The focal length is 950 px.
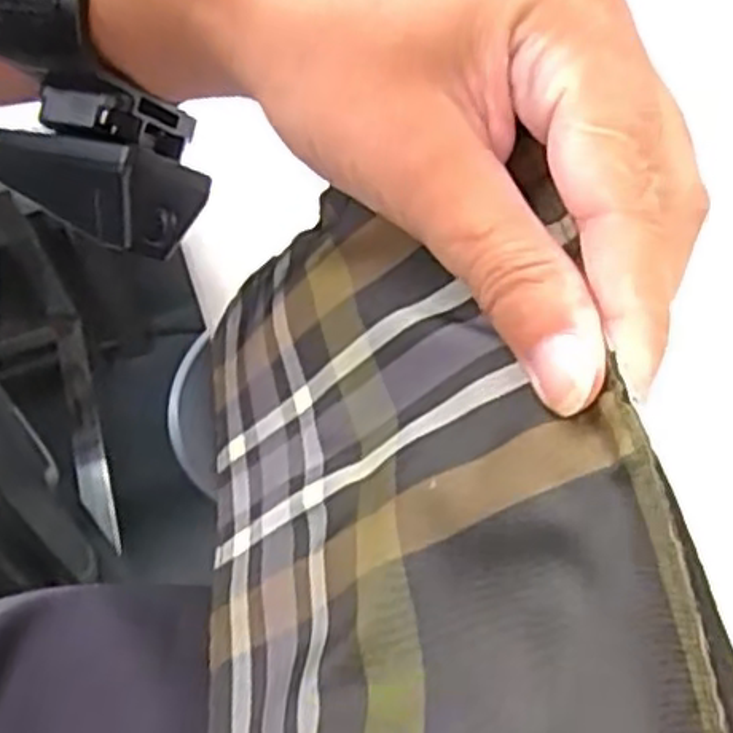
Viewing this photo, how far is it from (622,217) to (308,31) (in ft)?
0.269

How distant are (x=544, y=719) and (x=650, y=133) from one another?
0.114 meters

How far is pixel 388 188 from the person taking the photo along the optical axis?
0.204 m

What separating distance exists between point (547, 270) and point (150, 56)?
0.432ft

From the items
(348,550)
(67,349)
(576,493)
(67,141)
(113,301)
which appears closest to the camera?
(576,493)

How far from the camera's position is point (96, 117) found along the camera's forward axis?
27.6 centimetres

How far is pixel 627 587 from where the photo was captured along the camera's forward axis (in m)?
0.177

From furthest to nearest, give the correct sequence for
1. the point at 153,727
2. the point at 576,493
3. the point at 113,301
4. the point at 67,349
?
the point at 113,301 → the point at 67,349 → the point at 153,727 → the point at 576,493

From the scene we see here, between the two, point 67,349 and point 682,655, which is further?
point 67,349

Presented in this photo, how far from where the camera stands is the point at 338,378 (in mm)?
248

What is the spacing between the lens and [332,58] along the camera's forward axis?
0.203 metres

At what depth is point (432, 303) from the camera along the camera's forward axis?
0.746 ft

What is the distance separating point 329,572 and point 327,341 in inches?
2.29

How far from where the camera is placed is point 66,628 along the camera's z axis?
15.18 inches

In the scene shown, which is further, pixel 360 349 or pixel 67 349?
pixel 67 349

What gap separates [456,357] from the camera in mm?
221

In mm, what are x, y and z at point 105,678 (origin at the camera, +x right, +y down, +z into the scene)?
(-95, 113, 376)

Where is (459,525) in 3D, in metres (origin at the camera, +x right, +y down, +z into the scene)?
(0.020, 0.033, 0.204)

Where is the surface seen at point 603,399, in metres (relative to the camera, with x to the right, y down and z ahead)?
(0.047, 0.006, 0.188)

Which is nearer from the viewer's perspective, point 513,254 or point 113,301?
point 513,254

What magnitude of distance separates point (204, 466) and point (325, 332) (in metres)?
0.673

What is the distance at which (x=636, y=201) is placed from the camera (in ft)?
0.602

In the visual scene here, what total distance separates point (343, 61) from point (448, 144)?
3.1cm
